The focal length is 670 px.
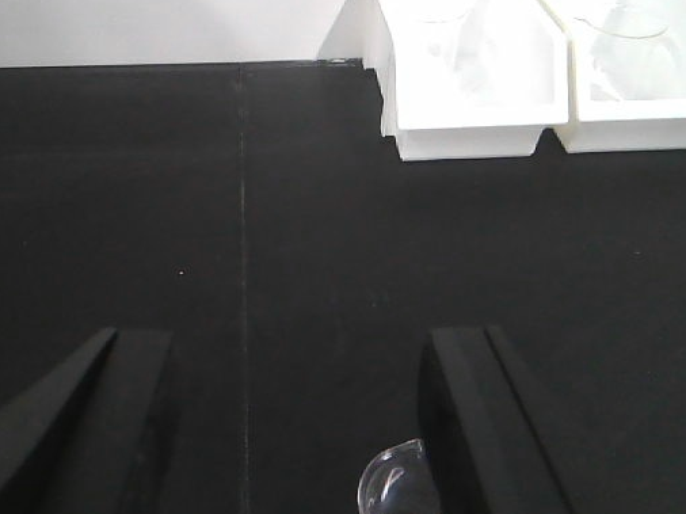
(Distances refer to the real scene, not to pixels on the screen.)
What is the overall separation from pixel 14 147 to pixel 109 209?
0.141 metres

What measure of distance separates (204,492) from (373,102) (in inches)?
17.19

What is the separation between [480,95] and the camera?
70.2 cm

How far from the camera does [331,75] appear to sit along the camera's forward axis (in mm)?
733

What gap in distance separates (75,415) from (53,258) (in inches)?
18.67

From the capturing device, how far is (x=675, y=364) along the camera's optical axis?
0.481 metres

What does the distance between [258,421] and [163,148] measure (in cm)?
30.8

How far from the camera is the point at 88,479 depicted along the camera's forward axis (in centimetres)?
7.9

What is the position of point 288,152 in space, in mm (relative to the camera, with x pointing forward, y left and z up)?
(629, 52, 100)

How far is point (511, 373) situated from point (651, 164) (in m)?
0.606

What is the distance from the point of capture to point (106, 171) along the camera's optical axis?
23.56 inches

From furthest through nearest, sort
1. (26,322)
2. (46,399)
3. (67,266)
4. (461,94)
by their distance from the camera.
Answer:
(461,94), (67,266), (26,322), (46,399)

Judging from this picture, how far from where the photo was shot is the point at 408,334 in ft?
1.596

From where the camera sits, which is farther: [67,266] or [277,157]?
[277,157]

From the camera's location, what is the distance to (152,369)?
0.329ft

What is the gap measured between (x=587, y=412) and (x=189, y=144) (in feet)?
1.346

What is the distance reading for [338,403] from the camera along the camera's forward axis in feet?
1.455

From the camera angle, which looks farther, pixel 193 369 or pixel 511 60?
pixel 511 60

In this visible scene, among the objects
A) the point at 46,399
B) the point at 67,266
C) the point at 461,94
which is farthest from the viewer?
the point at 461,94

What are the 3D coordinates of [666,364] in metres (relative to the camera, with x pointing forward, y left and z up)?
(0.481, -0.220, -0.072)

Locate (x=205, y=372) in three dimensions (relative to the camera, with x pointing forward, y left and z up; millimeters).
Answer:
(455, 93, -77)

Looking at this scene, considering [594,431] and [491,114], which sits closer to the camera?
[594,431]

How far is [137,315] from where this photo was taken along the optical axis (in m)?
0.486
